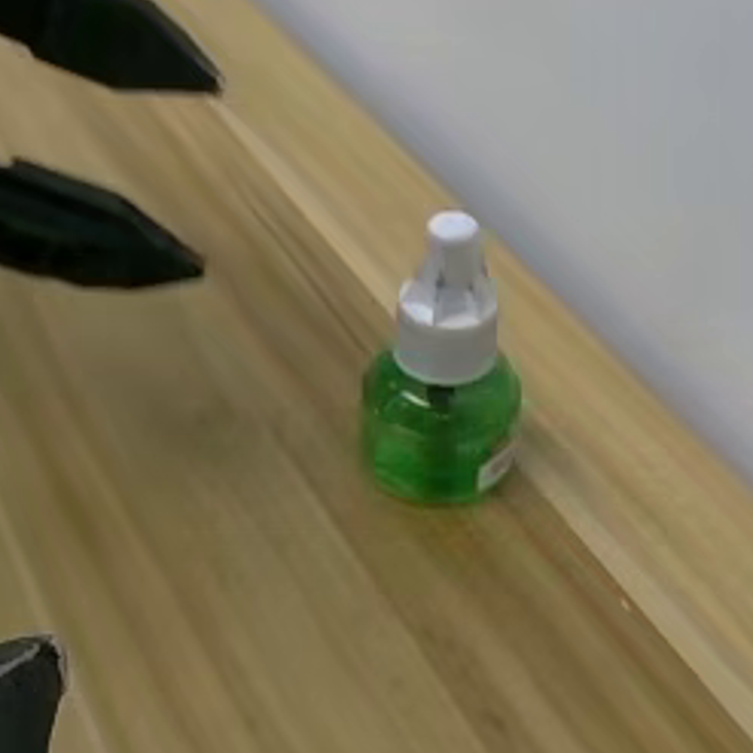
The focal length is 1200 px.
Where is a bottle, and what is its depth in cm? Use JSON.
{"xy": [440, 394], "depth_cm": 33.6}
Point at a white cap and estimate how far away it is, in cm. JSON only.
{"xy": [446, 318], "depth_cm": 31.8}
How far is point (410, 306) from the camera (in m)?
0.324
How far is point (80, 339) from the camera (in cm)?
41.9
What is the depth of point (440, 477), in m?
0.354
